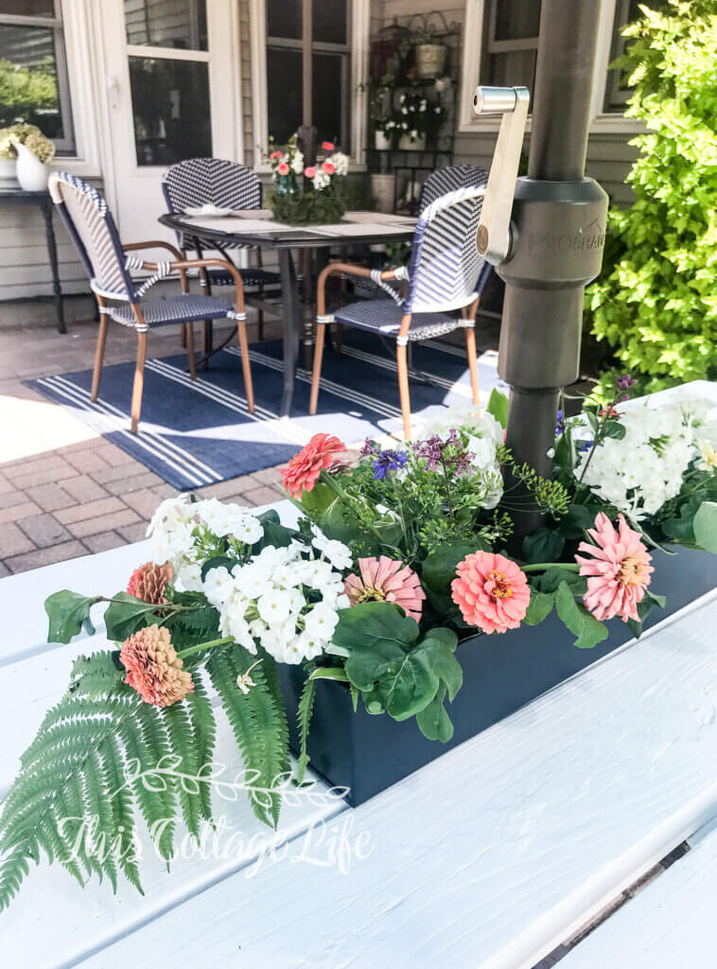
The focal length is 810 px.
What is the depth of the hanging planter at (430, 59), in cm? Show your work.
Opposite edges: (430, 43), (430, 79)
Actual span ≈ 26.3 cm
Apparent span = 79 - 43 = 36 px
Depth = focal length · actual span / apparent span = 810 · 26.3 / 36 = 591.8 cm
